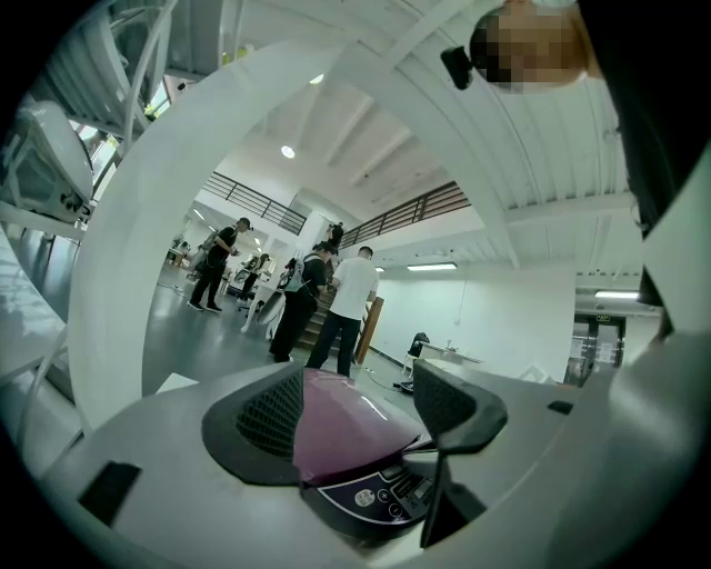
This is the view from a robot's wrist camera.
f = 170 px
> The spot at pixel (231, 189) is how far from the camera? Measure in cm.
469.5
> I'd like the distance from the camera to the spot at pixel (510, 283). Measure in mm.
2297
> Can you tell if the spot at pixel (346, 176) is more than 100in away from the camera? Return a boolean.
True
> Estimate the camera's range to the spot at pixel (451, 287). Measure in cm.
328.8
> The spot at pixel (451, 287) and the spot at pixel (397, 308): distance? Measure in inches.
60.4
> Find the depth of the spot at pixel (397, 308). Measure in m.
4.333
